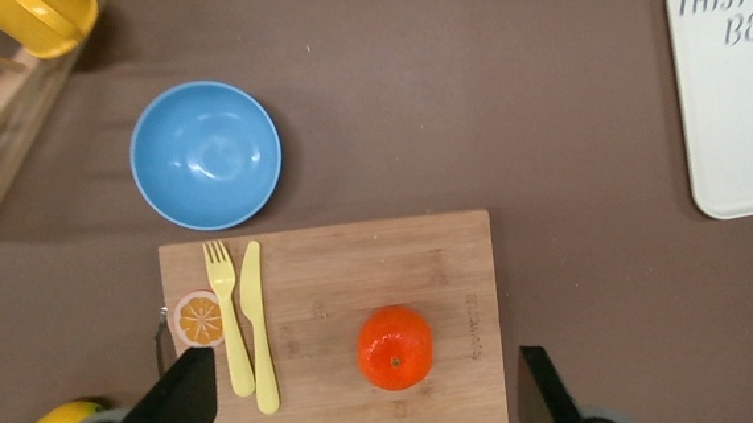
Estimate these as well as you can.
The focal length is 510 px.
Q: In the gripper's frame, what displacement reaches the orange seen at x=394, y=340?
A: right: 0.4 centimeters; down: 12.2 centimeters; forward: 28.7 centimeters
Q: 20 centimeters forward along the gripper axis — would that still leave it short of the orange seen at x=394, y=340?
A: yes
